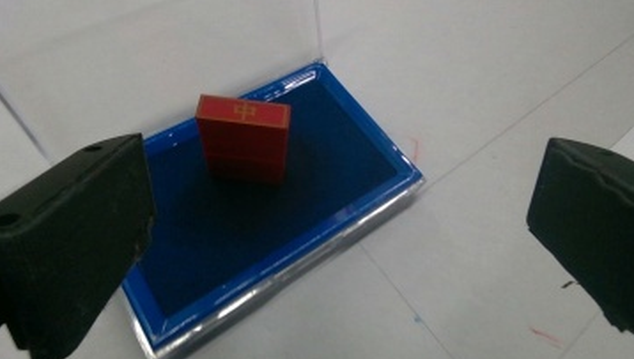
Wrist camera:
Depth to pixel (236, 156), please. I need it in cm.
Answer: 15.1 cm from the camera.
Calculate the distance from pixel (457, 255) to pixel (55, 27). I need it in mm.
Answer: I get 250 mm.
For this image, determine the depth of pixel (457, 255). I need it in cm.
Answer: About 17.9 cm from the camera.
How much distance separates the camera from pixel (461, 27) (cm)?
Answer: Estimated at 25.7 cm.
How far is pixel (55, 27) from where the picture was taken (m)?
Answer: About 0.216 m.
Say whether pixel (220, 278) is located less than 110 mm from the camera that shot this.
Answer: No
